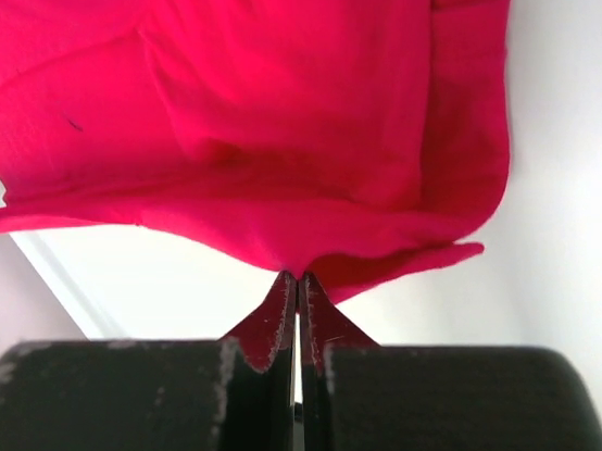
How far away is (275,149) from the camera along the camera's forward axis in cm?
25.7

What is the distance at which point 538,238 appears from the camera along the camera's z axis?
23.1 cm

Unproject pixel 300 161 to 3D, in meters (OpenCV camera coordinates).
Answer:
(0.000, -0.038, 0.250)

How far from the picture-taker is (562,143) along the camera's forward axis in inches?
7.92

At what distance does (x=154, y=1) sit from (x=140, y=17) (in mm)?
18

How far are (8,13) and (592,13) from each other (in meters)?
0.401

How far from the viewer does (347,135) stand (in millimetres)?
237

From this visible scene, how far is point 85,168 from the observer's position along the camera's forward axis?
1.275 ft

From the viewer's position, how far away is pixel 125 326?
59.8 centimetres

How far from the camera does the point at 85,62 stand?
1.042ft

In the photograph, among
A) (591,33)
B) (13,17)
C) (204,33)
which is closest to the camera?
(591,33)

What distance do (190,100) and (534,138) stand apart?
7.87 inches

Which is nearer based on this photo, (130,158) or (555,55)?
(555,55)

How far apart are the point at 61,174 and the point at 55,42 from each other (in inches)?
5.62

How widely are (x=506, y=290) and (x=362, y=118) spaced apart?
139 millimetres

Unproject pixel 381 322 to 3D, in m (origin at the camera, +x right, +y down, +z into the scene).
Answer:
(0.064, 0.076, 0.332)

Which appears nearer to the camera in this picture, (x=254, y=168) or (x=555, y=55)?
(x=555, y=55)

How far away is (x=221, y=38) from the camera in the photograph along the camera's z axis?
242 millimetres

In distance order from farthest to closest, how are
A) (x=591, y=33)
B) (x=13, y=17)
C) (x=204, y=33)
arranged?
(x=13, y=17) → (x=204, y=33) → (x=591, y=33)

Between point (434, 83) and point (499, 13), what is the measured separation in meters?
0.038

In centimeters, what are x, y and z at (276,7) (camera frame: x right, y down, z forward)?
(-1.2, -11.2, 21.5)

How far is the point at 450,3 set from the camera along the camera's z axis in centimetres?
18.1

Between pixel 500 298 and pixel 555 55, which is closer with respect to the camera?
pixel 555 55
